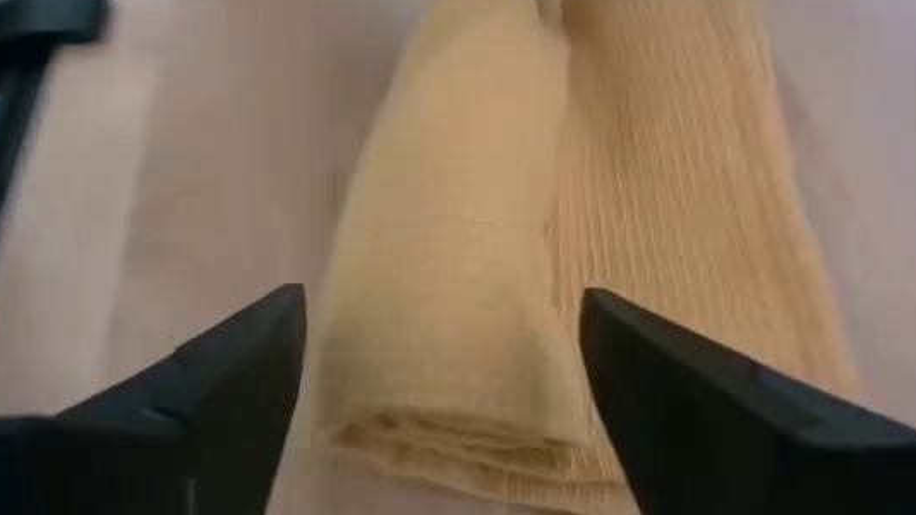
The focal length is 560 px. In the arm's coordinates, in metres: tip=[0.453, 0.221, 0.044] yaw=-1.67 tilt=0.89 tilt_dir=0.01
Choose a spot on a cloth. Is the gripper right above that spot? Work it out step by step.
Cloth: at (573, 162)
Where the gripper would land: (456, 369)
Error right in the picture ≈ 0.041 m
Error up in the picture ≈ 0.063 m
Picture right, in the arm's axes = (cos(yaw), sin(yaw)) = (cos(-1.67), sin(-1.67)) = (-0.099, -0.995)
Picture up, in the arm's axes = (-sin(yaw), cos(yaw)) = (0.995, -0.099)
Move = error right * picture right + error up * picture up = 0.041 * (-0.099, -0.995) + 0.063 * (0.995, -0.099) = (0.059, -0.047) m
New position = tip + move = (0.453, 0.221) + (0.059, -0.047) = (0.512, 0.174) m
Length of the move = sqrt(0.059^2 + (-0.047)^2) = 0.075 m
Lined up (within 0.02 m)? 0.075 >= 0.02, so no
